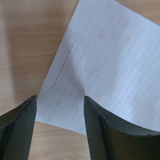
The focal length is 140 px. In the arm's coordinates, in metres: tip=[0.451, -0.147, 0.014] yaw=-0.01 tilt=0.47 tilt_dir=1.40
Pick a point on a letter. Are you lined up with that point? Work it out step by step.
Letter: pixel (123, 70)
Where the gripper would land: (59, 96)
Error right in the image ≈ 0.066 m
Error up in the image ≈ 0.029 m
Image right, in the arm's axes = (cos(yaw), sin(yaw)) = (cos(-0.01), sin(-0.01)) = (1.000, -0.010)
Image up, in the arm's axes = (-sin(yaw), cos(yaw)) = (0.010, 1.000)
Move = error right * image right + error up * image up = 0.066 * (1.000, -0.010) + 0.029 * (0.010, 1.000) = (0.066, 0.028) m
Target = tip + move = (0.451, -0.147) + (0.066, 0.028) = (0.517, -0.119) m
Length of the move = sqrt(0.066^2 + 0.028^2) = 0.072 m
Lined up (within 0.02 m)? 0.072 >= 0.02, so no
